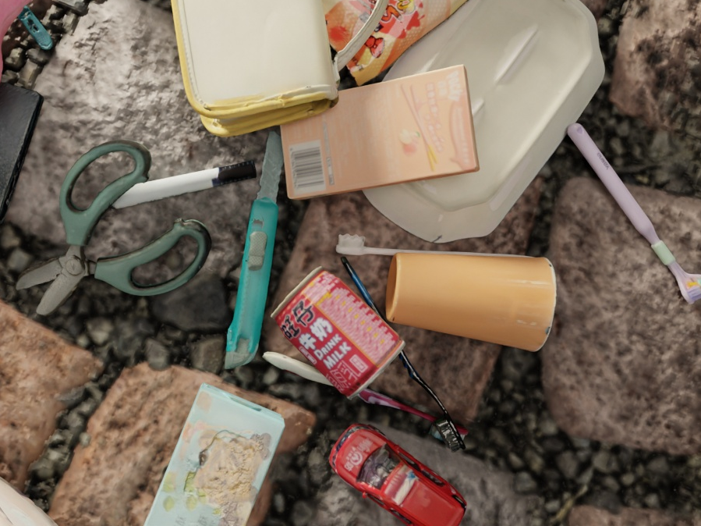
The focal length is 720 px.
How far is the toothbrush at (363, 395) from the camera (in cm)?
61.1
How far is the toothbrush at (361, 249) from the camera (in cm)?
62.0
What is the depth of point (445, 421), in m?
0.599
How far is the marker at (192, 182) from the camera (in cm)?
61.3
